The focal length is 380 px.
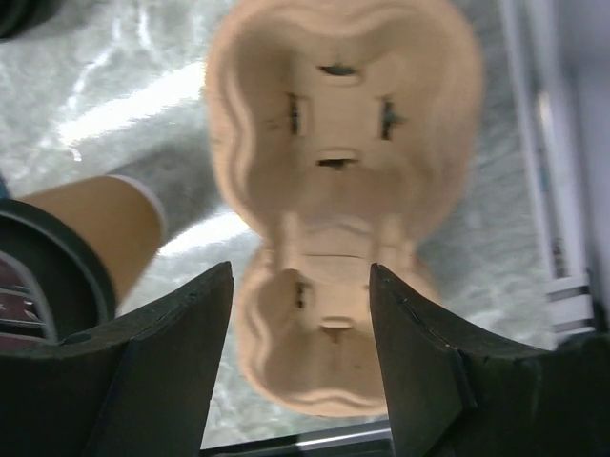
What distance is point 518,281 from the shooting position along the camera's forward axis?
0.24 m

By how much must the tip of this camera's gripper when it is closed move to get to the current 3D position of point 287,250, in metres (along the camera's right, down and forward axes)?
(-0.007, -0.007, 0.031)

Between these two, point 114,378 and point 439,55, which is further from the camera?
point 439,55

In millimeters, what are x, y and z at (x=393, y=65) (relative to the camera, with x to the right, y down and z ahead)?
(37, -74, 172)

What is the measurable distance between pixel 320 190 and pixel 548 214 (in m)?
0.16

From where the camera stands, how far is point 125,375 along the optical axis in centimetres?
6.5

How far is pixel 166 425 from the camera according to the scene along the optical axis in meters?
0.08

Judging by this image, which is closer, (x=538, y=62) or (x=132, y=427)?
(x=132, y=427)

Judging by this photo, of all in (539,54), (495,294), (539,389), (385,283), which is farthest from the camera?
(495,294)

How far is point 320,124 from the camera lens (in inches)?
7.42

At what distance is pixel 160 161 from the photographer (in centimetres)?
23.5

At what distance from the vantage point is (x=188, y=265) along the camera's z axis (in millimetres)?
266

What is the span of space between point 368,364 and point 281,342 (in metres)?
0.05

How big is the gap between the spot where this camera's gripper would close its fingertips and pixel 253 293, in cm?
4.9

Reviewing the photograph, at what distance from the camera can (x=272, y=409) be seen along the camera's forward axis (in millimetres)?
318

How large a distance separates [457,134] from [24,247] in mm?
178

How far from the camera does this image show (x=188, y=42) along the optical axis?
0.20 metres

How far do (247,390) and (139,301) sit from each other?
0.377 ft

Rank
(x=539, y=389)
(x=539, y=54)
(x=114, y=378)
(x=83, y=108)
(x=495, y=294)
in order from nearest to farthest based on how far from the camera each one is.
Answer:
(x=539, y=389), (x=114, y=378), (x=539, y=54), (x=83, y=108), (x=495, y=294)

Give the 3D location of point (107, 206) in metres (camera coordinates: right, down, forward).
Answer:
(-0.109, -0.011, 0.197)

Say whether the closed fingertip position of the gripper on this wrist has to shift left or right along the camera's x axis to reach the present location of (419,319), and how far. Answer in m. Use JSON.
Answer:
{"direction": "right", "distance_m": 0.031}

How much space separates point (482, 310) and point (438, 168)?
148mm

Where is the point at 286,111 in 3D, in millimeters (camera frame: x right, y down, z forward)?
(-12, -55, 180)

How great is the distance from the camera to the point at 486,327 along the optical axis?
0.858 ft

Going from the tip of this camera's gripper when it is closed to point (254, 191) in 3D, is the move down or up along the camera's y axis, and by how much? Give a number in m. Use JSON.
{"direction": "up", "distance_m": 0.034}

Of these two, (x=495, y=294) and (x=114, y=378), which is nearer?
(x=114, y=378)

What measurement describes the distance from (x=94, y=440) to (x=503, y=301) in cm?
25.2
